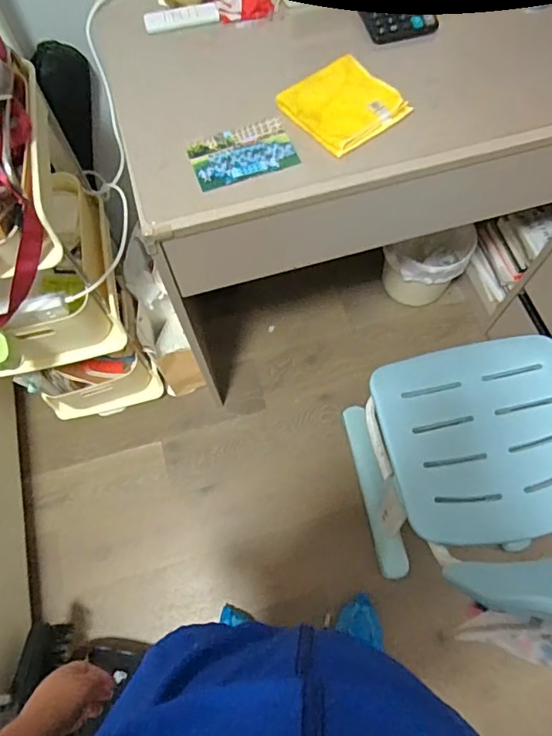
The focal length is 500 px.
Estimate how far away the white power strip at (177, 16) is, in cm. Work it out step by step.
Endpoints: (144, 24), (219, 11)
Physical size ≈ 12.9 cm
Size in the image = sqrt((219 - 144)^2 + (24 - 11)^2) = 76 px
Distance = focal length * physical size / size in the image = 500 * 12.9 / 76 = 84.9 cm
